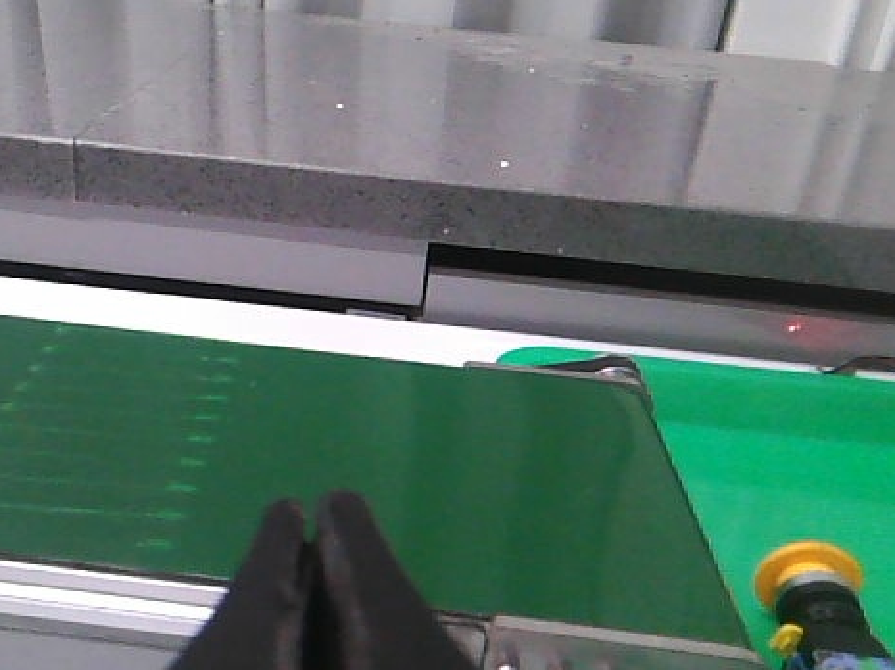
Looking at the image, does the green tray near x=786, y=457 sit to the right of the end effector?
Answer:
Yes.
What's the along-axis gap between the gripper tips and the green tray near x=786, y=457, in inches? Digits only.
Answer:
13.0
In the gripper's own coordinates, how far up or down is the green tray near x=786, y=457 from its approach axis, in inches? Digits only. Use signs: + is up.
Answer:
-6.6
